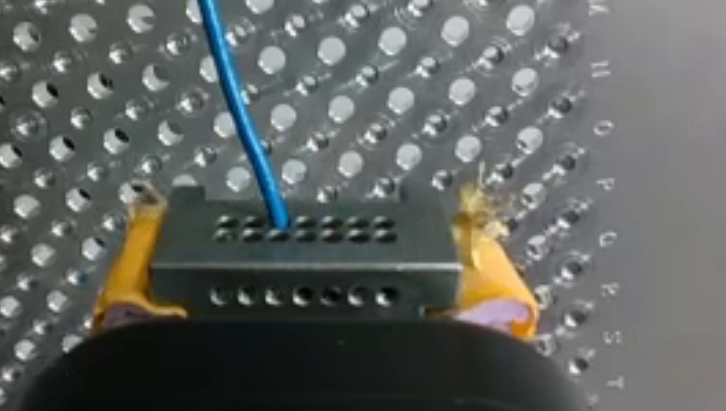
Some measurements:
Looking through the camera, the connector near (299, 253) is about 0.118 m away.
The real-world distance between the spot at (672, 15) and the connector near (299, 253) is approximately 0.188 m.
Relative to the camera, the spot at (354, 75) sits at a depth of 0.271 m.
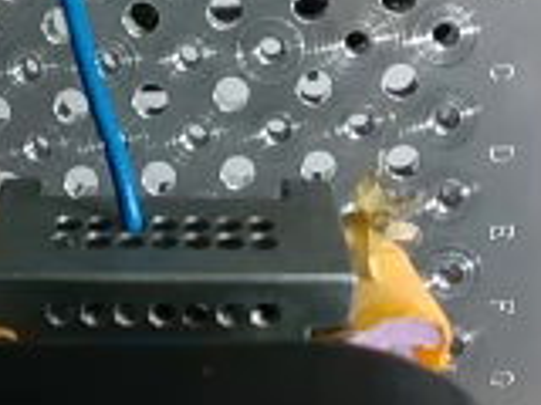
Looking through the camera, the spot at (109, 190) is about 0.258 m away.
The real-world distance between the spot at (539, 163) and the black connector near (157, 268) is approximately 0.161 m.
Relative to the camera, the spot at (387, 65) sits at a depth of 0.245 m.
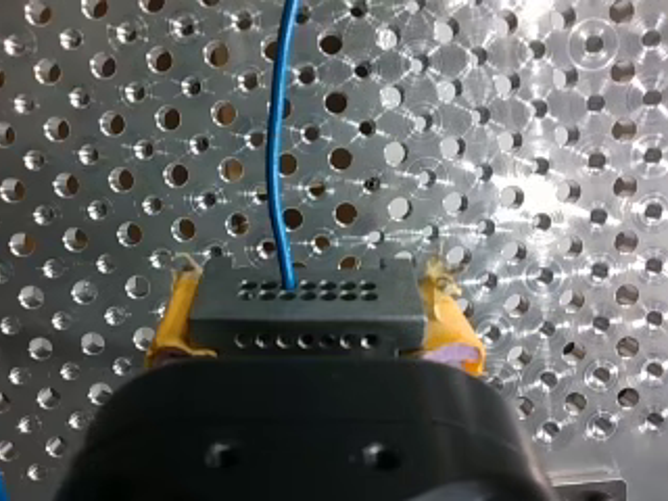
Looking through the camera, the black connector near (307, 307) is about 0.109 m away.
The real-world distance between the spot at (587, 391) and the spot at (36, 383) is approximately 0.211 m.
Relative to the camera, the spot at (343, 391) sits at a depth of 0.080 m.
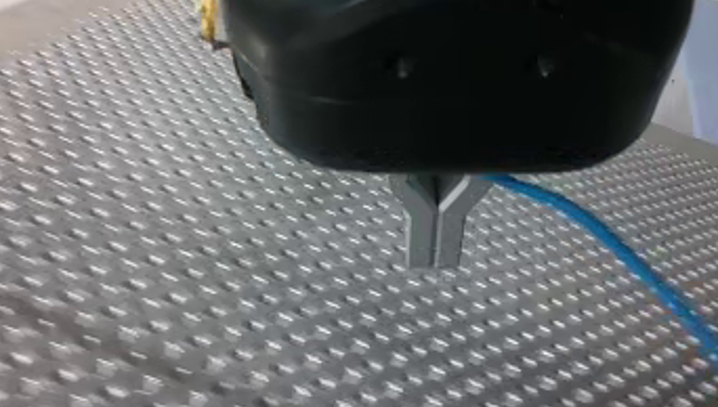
Looking through the camera, the spot at (47, 91) is about 0.433 m away.
The real-world distance between the spot at (185, 108) and the spot at (26, 160) is approximately 0.122 m.
Relative to the camera, the spot at (378, 387) sits at a depth of 0.303 m.
